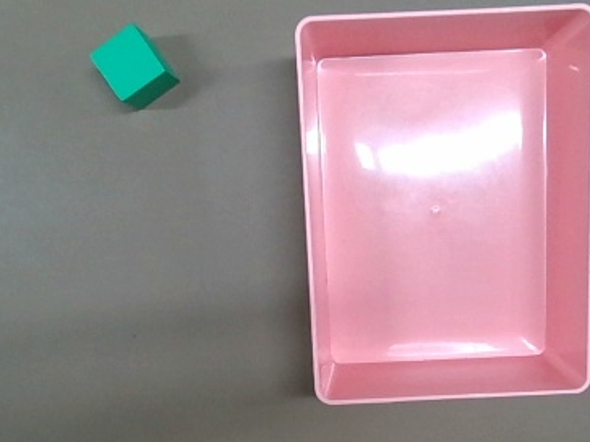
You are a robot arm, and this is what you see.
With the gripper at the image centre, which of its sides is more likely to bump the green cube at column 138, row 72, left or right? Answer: left
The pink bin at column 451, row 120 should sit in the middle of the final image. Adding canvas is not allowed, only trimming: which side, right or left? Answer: left
